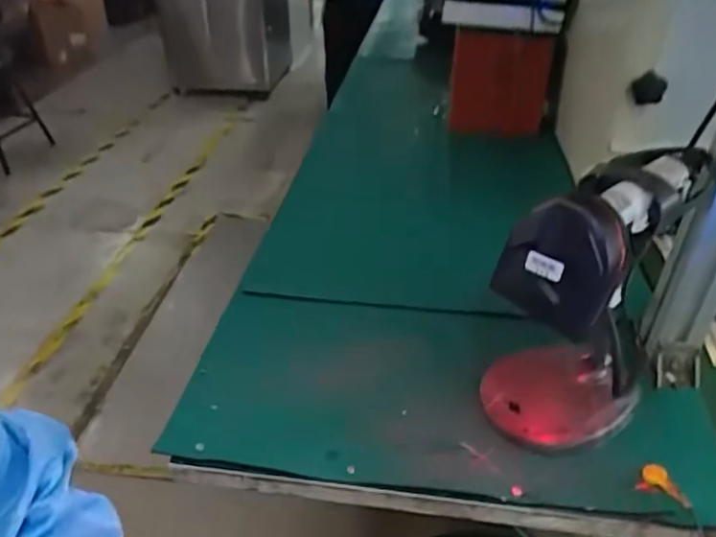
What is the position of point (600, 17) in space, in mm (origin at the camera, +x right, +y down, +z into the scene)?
(378, -390, 960)

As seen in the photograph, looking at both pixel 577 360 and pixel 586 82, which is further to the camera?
pixel 586 82

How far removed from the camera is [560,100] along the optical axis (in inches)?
43.10

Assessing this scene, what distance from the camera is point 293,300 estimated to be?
2.121 feet

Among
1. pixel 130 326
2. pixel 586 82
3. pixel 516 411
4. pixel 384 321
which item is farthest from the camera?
pixel 130 326

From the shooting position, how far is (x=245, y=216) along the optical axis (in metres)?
2.34

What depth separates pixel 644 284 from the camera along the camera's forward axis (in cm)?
64.4

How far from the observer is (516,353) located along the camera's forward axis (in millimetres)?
587

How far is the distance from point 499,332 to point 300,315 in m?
0.20

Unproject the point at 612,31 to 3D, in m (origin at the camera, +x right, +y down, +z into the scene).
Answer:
(0.408, -0.379, 0.986)

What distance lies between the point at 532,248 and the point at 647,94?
16.44 inches

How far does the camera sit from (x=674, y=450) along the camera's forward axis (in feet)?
1.58

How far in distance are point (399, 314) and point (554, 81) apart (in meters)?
0.64

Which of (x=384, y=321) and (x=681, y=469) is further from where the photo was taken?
(x=384, y=321)

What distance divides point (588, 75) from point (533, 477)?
80.0 centimetres

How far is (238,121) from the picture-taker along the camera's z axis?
9.338ft

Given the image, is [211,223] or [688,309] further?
[211,223]

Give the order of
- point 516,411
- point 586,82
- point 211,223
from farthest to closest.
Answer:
point 211,223
point 586,82
point 516,411

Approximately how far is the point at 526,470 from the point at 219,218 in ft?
6.60

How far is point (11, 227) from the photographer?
7.487 feet

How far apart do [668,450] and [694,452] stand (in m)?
0.02

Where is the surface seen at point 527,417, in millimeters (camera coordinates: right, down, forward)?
(142, 125, 514)

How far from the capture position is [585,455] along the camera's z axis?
48.8cm
